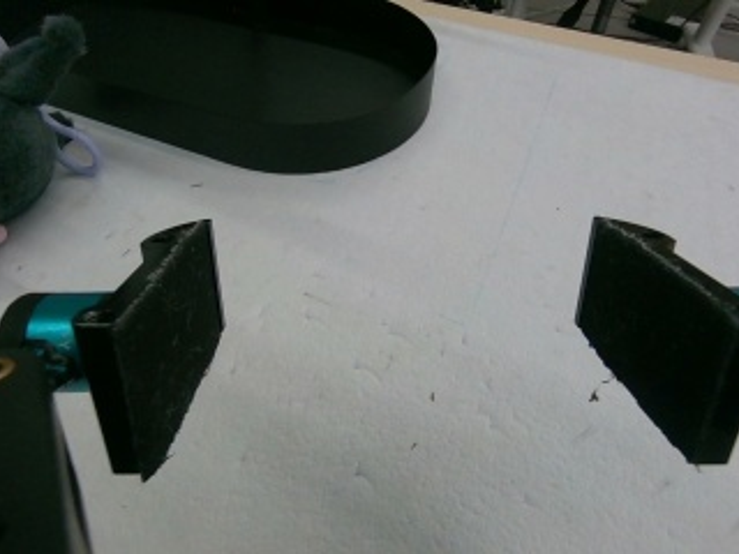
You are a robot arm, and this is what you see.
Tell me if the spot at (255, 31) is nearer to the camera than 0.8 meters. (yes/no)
yes
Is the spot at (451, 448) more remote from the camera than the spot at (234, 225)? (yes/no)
no
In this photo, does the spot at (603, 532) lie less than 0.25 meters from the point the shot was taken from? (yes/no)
yes
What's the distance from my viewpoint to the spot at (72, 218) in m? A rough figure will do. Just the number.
0.23
